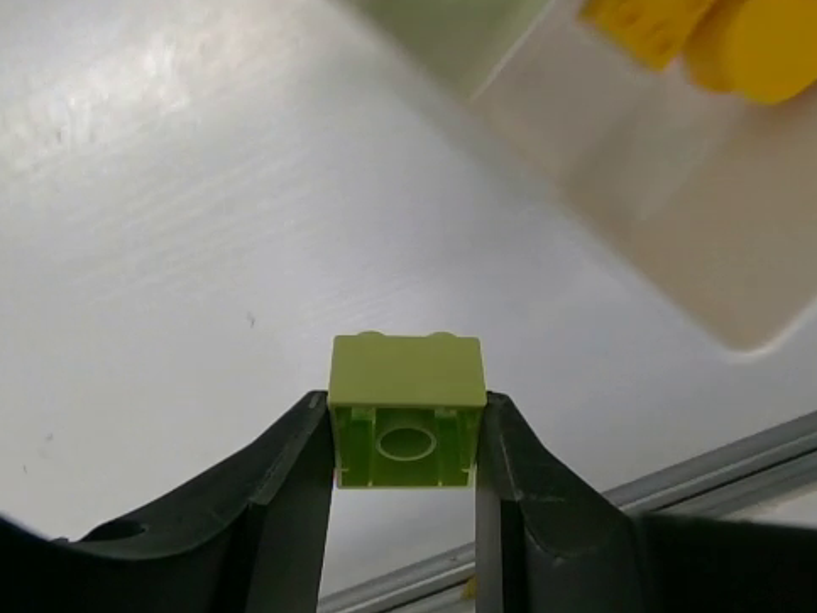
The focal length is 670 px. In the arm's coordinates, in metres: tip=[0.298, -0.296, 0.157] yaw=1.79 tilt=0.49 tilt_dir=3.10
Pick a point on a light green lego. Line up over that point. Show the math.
Light green lego: at (405, 414)
Going straight down, the gripper lands at: (392, 409)
Gap right in the image: about 0.002 m
Gap up in the image: about 0.007 m
Image right, in the arm's axes = (cos(yaw), sin(yaw)) = (cos(1.79), sin(1.79)) = (-0.217, 0.976)
Image up, in the arm's axes = (-sin(yaw), cos(yaw)) = (-0.976, -0.217)
Move = gap right * image right + gap up * image up = 0.002 * (-0.217, 0.976) + 0.007 * (-0.976, -0.217) = (-0.007, 0.000) m
Goal = tip + move = (0.298, -0.296) + (-0.007, 0.000) = (0.291, -0.296) m
Length of the move = sqrt((-0.007)^2 + 0.000^2) = 0.007 m
Already lined up (within 0.02 m)? 0.007 < 0.02, so yes
